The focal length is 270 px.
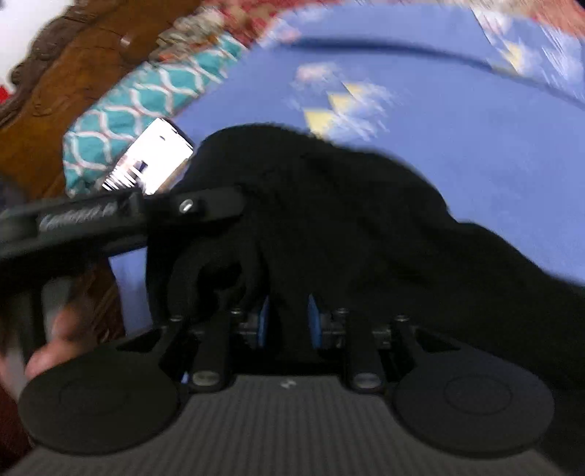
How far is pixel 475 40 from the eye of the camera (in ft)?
0.918

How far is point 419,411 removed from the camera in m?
0.043

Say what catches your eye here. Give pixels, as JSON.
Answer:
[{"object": "carved wooden headboard", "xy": [73, 66]}]

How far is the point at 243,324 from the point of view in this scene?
0.296 feet

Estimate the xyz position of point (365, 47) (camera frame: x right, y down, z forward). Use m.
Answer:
(0.154, -0.365, 0.417)

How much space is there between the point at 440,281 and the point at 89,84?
1.047 metres

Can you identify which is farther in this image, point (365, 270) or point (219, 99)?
point (219, 99)

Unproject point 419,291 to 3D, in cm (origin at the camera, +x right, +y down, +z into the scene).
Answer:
(7.4, 3.0, 13.7)

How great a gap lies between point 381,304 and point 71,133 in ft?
2.624

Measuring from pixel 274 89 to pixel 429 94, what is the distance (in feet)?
0.831

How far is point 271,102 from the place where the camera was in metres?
0.383

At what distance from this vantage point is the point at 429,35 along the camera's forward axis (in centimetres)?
32.7

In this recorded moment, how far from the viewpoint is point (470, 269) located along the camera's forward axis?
0.428 feet

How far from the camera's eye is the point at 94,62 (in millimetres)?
605

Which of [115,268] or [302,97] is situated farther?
[302,97]

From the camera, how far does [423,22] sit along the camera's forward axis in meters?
0.335

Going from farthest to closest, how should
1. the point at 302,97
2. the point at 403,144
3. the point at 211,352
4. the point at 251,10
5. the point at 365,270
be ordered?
1. the point at 251,10
2. the point at 302,97
3. the point at 403,144
4. the point at 365,270
5. the point at 211,352

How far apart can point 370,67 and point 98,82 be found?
0.862 m
